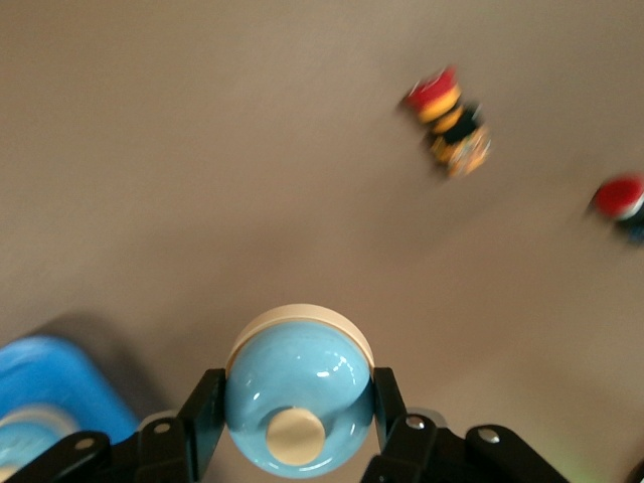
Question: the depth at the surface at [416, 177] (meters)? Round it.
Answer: It's 0.33 meters away.

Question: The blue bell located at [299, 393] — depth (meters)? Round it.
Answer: It's about 0.13 meters away.

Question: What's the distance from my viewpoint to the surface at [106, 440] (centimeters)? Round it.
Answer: I'd estimate 11 centimeters.

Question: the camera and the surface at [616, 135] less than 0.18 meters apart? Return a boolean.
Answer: false

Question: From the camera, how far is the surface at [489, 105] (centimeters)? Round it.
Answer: About 33 centimeters.

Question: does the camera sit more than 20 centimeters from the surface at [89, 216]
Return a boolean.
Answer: true

